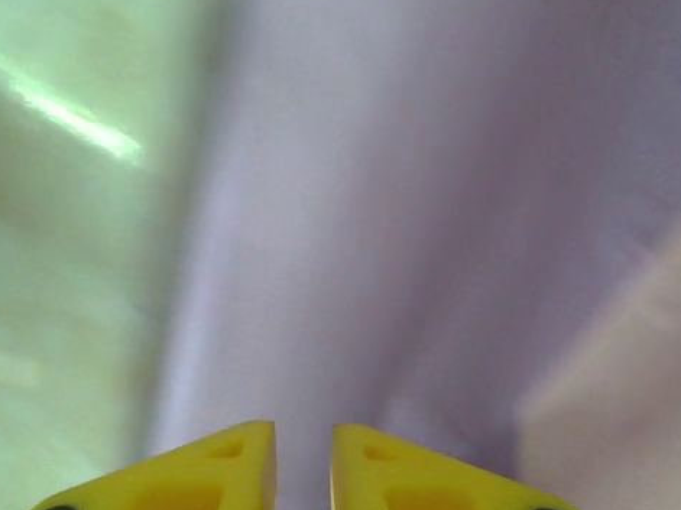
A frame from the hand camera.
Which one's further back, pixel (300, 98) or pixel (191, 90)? Pixel (300, 98)
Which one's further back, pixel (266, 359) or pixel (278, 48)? Pixel (266, 359)
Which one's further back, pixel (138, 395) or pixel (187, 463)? Pixel (138, 395)
